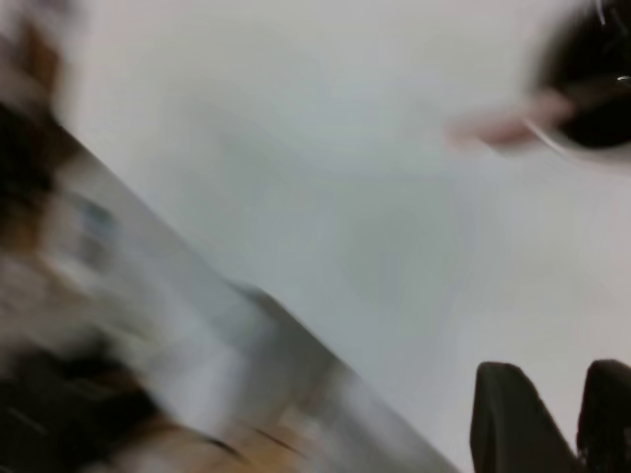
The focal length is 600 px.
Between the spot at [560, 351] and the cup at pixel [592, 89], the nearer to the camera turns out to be the cup at pixel [592, 89].
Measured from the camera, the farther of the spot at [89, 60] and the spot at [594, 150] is the spot at [89, 60].
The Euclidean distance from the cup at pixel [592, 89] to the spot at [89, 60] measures 59 cm.
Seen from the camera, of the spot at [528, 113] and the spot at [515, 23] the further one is the spot at [515, 23].
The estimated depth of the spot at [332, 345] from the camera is 52 cm.
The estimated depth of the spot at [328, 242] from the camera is 50 cm.
